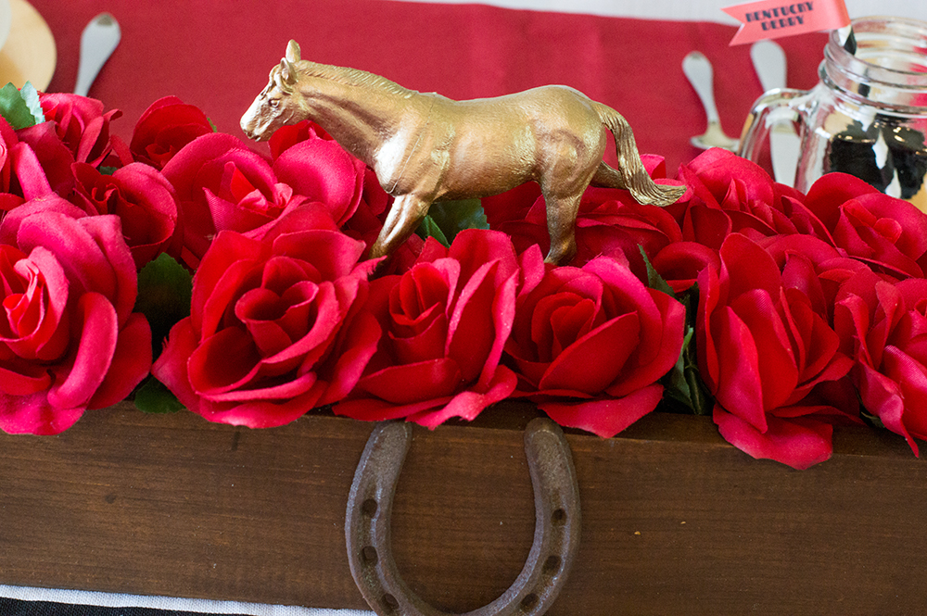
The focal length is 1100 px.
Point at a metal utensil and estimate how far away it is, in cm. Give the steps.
Pixel: (781, 129)
Edge pixels: (765, 42), (789, 184)
Span in the image = sqrt((789 - 765)^2 + (184 - 42)^2) = 144 px
Real span: about 8.9 cm
Distance from the camera = focal length * real span / span in the image = 1100 * 8.9 / 144 = 68.0 cm
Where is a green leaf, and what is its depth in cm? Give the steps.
Pixel: (688, 365)
Edge pixels: (688, 289), (688, 411)
Span in the image = 411 - 289 = 122 px
Real span: about 4.7 cm
Distance from the camera = focal length * real span / span in the image = 1100 * 4.7 / 122 = 42.4 cm
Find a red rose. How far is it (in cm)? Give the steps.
Pixel: (769, 352)
Edge pixels: (745, 237), (795, 467)
Span in the image = sqrt((795 - 745)^2 + (467 - 237)^2) = 235 px
Real span: about 8.6 cm
Distance from the camera = focal length * real span / span in the image = 1100 * 8.6 / 235 = 40.3 cm
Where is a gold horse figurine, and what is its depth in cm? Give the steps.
Pixel: (460, 144)
Edge pixels: (252, 104), (682, 189)
Span in the image = sqrt((682 - 252)^2 + (189 - 104)^2) = 438 px
Real span: about 16.5 cm
Distance from the camera = focal length * real span / span in the image = 1100 * 16.5 / 438 = 41.4 cm
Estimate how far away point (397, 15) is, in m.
0.79
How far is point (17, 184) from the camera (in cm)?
43.9
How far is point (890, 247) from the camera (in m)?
0.45
